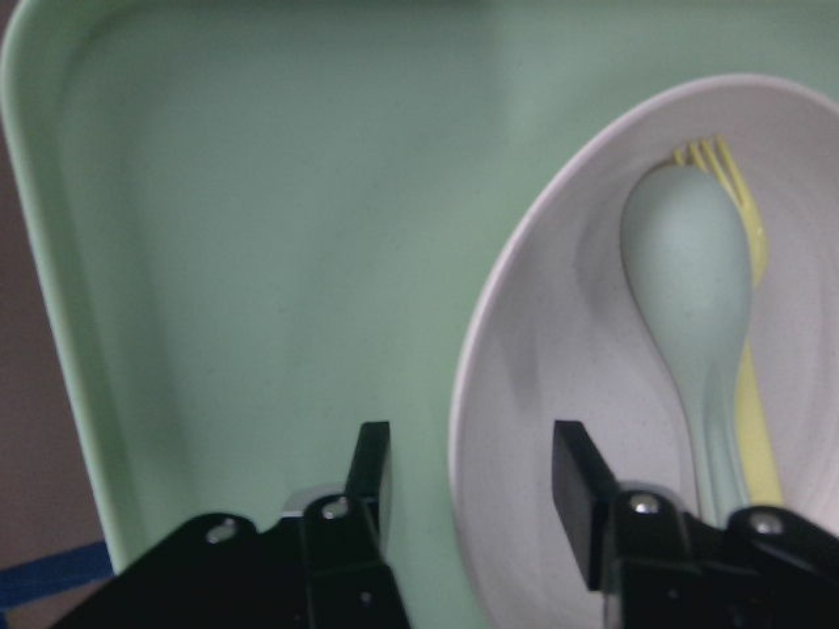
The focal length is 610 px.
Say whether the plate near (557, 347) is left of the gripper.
No
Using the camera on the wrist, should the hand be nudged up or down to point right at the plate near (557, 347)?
Up
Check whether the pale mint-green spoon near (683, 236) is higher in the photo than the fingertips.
Yes
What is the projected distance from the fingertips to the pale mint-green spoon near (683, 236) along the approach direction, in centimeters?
3.7cm
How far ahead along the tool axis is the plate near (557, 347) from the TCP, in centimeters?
3.8cm
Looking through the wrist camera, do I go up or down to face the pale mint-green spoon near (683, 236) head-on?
Up
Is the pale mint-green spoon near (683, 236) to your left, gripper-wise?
No
